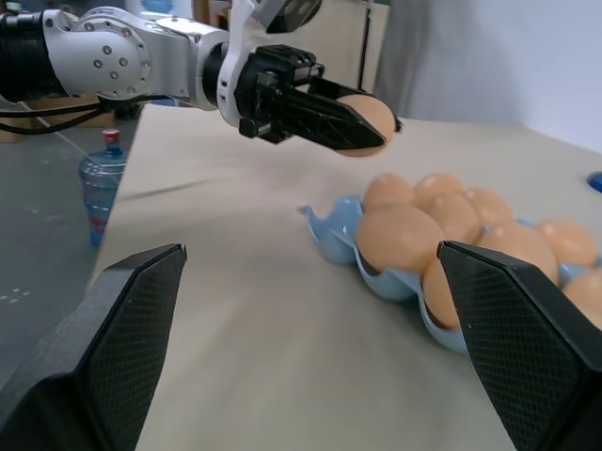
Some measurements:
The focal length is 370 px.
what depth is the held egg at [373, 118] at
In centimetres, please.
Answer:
I'd estimate 21.9 centimetres.
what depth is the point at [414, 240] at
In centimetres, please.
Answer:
I'd estimate 20.2 centimetres.
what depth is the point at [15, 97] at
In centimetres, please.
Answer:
I'd estimate 25.6 centimetres.
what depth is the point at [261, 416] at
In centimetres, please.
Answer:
I'd estimate 15.6 centimetres.
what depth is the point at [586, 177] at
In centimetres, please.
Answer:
I'd estimate 53.1 centimetres.
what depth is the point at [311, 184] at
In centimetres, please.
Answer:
I'd estimate 38.9 centimetres.
